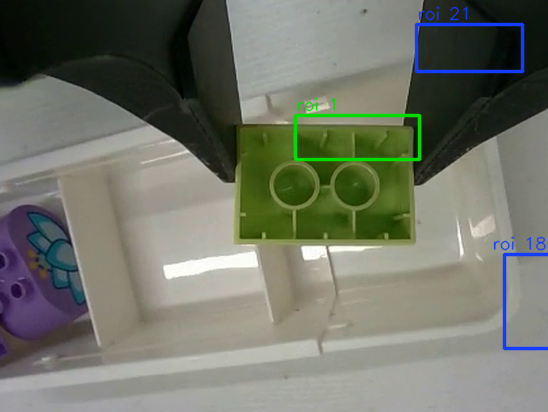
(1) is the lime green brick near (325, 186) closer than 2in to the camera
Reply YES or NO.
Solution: NO
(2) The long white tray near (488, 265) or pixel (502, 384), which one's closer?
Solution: long white tray near (488, 265)
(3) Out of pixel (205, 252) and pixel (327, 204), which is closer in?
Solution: pixel (327, 204)
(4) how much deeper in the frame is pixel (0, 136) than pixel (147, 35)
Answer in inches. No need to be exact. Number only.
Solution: 9
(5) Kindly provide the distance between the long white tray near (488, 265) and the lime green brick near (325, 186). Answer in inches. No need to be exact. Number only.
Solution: 4
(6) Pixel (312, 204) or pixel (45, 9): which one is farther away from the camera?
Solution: pixel (312, 204)
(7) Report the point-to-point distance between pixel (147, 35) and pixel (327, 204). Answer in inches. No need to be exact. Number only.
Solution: 3
